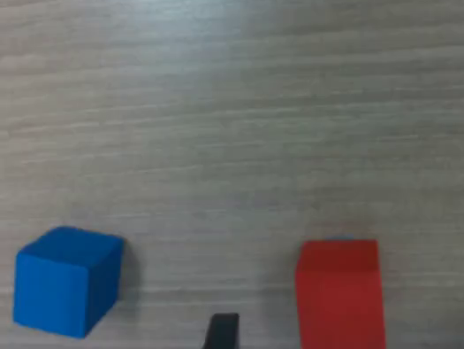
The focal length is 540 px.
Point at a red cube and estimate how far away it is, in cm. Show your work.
Pixel: (338, 274)
Edges: (297, 297), (381, 292)
Span in the image = sqrt((381 - 297)**2 + (297 - 292)**2) = 84 px
Real span ~ 2.5 cm
Distance from the camera = focal length * real span / span in the image = 540 * 2.5 / 84 = 16.1 cm
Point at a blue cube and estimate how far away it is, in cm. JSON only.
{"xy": [67, 271], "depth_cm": 17.1}
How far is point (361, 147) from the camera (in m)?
0.178
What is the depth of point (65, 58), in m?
0.187
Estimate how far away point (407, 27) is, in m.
0.170
